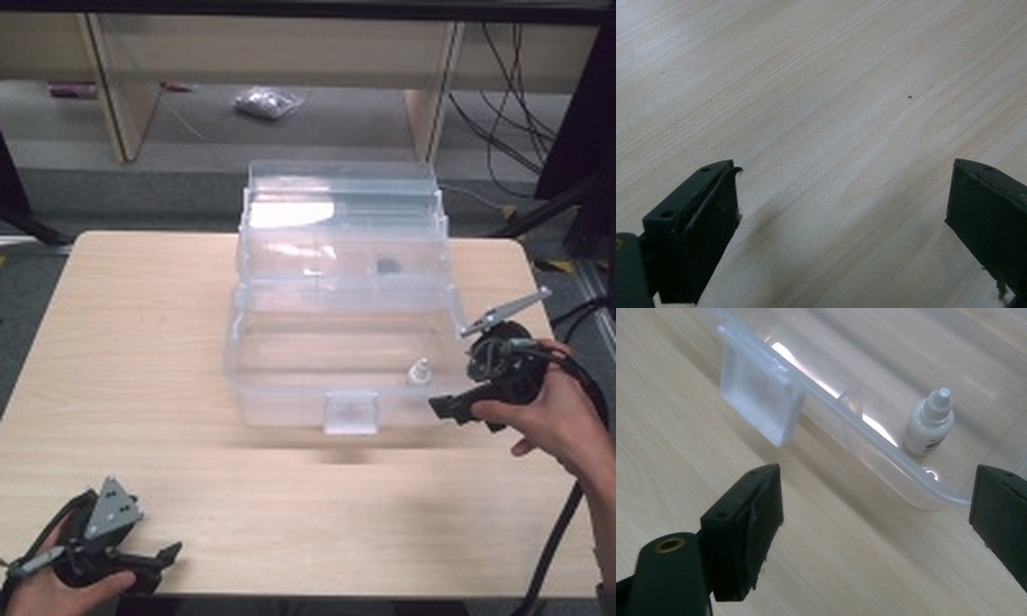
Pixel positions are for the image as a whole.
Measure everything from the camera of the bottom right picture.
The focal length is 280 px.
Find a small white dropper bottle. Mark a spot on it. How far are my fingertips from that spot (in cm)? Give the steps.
Where the fingertips would meet: pixel (872, 478), depth ≈ 11.2 cm
Small white dropper bottle: pixel (929, 424), depth ≈ 18.8 cm
Forward = object depth - fingertip depth = 18.8 - 11.2 = 7.6 cm
Right of the fingertips ≈ 4.5 cm
Down from the fingertips ≈ -3.2 cm
Distance = sqrt(forward^2 + right^2 + down^2) = sqrt(7.6^2 + 4.5^2 + (-3.2)^2) = 9.4 cm
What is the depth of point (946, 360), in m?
0.27
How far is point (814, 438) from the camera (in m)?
0.26
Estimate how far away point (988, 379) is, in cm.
26.2
